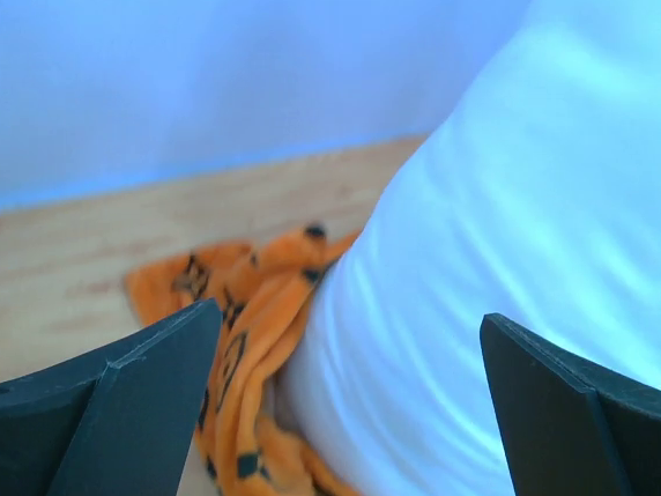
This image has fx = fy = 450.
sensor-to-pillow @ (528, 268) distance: 23.3cm.
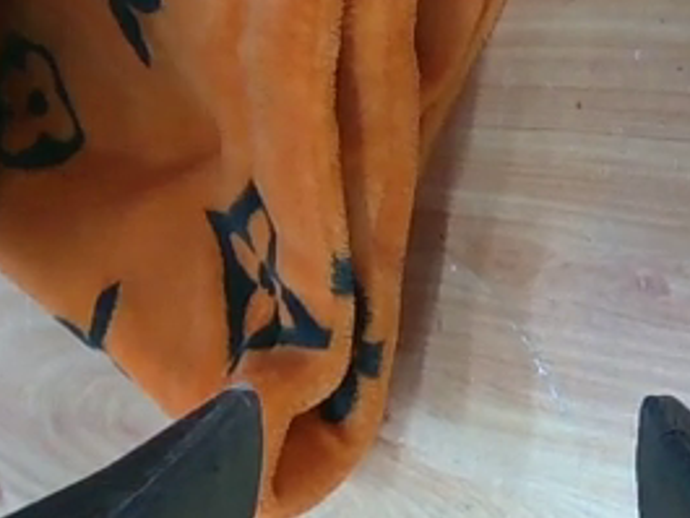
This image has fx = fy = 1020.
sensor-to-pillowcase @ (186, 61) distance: 28.4cm.
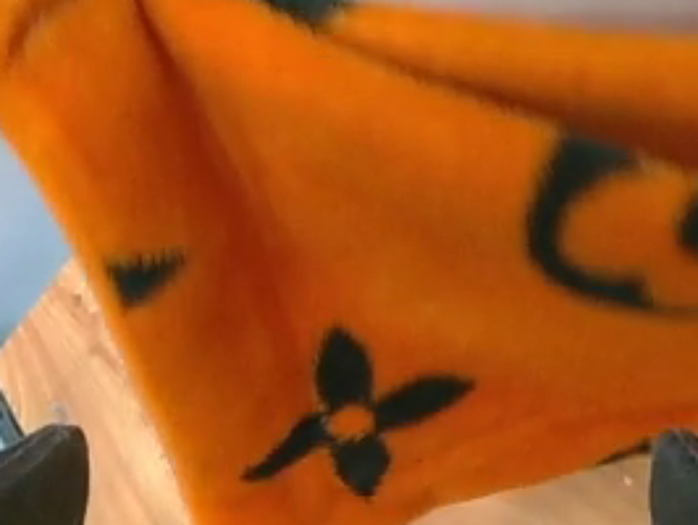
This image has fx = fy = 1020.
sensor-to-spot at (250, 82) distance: 17.5cm.
